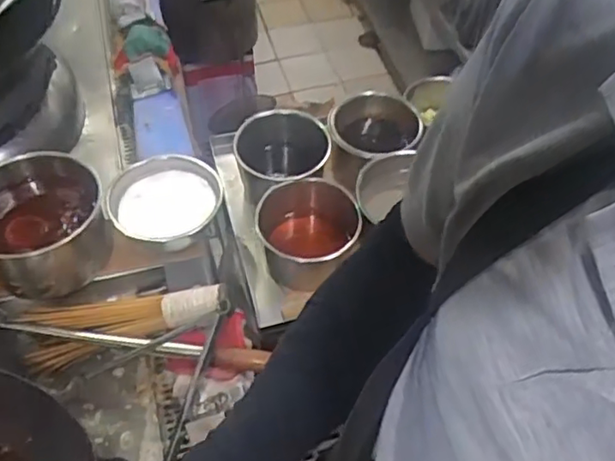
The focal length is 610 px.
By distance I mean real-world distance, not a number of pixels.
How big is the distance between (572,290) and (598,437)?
0.200ft

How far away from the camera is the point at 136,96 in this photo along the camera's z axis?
114.9 centimetres

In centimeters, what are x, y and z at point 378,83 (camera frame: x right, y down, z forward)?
(27.6, -57.0, 236.9)

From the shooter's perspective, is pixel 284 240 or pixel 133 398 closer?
pixel 133 398

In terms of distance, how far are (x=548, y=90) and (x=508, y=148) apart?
1.32 inches

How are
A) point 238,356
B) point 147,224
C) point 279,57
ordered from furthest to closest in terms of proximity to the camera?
point 279,57, point 147,224, point 238,356

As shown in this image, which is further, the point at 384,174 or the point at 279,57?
the point at 279,57

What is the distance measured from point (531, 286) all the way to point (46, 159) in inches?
31.53

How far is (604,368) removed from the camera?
0.802ft

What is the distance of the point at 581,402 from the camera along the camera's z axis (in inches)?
10.17

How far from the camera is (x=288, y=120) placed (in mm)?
1009

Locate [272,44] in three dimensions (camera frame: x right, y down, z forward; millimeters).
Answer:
(-124, -656, 2160)

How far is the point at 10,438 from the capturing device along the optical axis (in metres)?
0.698

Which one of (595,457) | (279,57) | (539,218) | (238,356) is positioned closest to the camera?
(595,457)

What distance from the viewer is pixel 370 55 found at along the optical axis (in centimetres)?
236.9

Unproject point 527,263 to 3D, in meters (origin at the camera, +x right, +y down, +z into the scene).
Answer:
(0.103, 0.015, 0.287)

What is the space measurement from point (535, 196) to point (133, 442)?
0.725 metres

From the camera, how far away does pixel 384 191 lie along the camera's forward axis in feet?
3.294

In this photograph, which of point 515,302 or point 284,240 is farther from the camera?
point 284,240

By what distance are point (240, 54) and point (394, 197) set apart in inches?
41.32

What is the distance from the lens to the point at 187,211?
3.237 ft

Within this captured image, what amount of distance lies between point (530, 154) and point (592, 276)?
6.6 centimetres

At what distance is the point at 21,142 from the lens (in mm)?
1057
